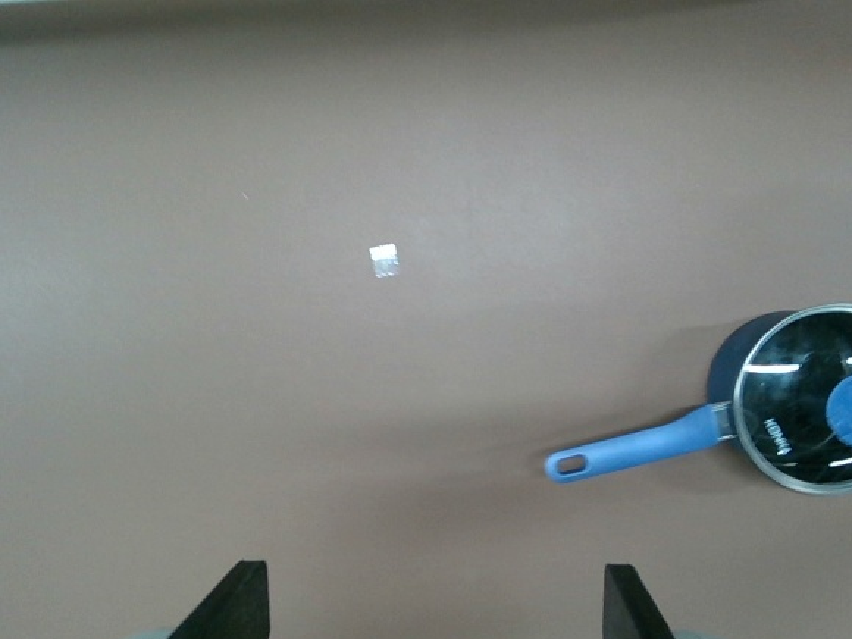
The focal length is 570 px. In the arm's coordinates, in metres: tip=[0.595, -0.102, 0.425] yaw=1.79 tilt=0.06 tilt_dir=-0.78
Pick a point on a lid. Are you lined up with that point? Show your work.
Lid: at (833, 400)
Spot straight below the gripper: (484, 369)
Error right in the picture ~ 0.286 m
Error up in the picture ~ -0.013 m
Picture right, in the arm's axes = (cos(yaw), sin(yaw)) = (cos(1.79), sin(1.79)) = (-0.217, 0.976)
Picture up, in the arm's axes = (-sin(yaw), cos(yaw)) = (-0.976, -0.217)
Move = error right * picture right + error up * picture up = 0.286 * (-0.217, 0.976) + (-0.013) * (-0.976, -0.217) = (-0.049, 0.282) m
Target = tip + move = (0.595, -0.102) + (-0.049, 0.282) = (0.546, 0.180) m
Length of the move = sqrt((-0.049)**2 + 0.282**2) = 0.286 m
Lined up (within 0.02 m)? 0.286 >= 0.02, so no
